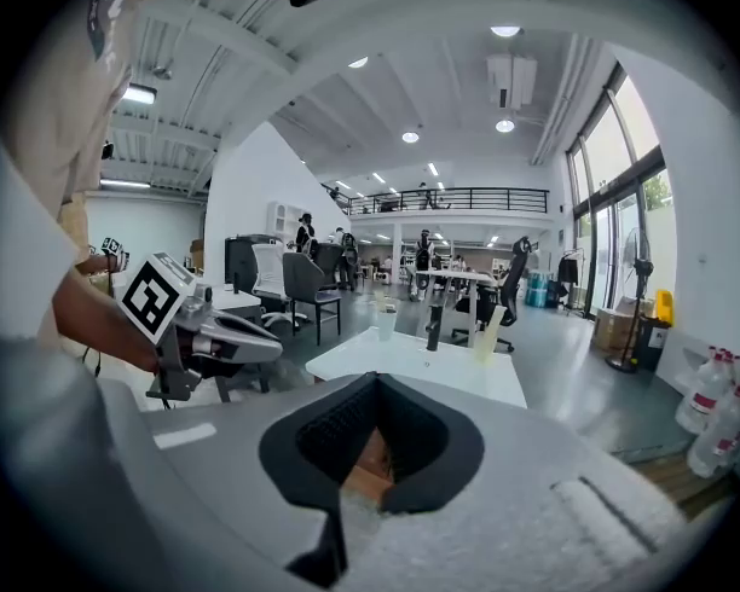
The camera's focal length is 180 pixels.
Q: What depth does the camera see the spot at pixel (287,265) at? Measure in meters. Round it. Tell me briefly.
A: The depth is 1.5 m.
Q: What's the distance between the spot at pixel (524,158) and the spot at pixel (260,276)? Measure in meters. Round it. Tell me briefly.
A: My estimate is 7.8 m.
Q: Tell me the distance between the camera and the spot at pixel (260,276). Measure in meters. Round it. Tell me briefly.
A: Its depth is about 1.8 m.
